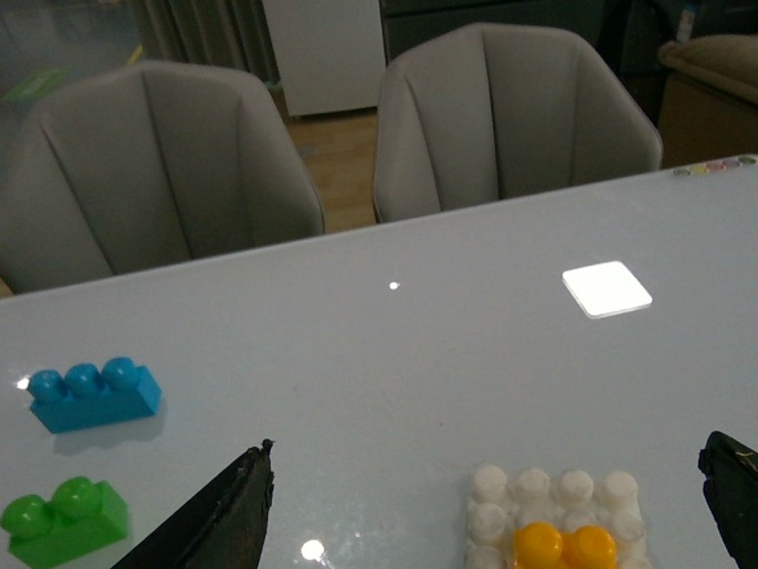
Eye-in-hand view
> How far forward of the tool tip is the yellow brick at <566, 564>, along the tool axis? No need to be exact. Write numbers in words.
thirteen centimetres
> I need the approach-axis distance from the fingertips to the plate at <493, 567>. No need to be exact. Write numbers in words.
fourteen centimetres
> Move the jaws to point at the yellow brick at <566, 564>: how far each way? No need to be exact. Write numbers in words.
right by eight centimetres / down by twenty-one centimetres
